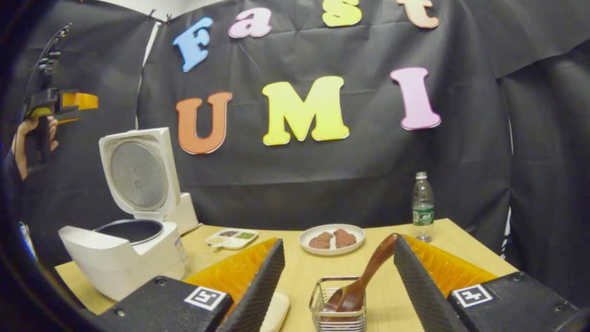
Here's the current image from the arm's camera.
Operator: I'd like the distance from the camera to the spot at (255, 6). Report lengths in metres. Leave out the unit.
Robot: 0.877
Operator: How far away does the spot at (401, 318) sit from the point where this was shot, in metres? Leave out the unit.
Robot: 0.261
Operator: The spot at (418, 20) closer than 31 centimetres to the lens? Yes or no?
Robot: no
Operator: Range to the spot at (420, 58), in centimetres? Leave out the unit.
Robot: 72.6
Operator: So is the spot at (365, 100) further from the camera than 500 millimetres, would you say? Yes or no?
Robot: yes
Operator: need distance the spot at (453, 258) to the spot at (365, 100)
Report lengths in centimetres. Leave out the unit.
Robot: 83.2
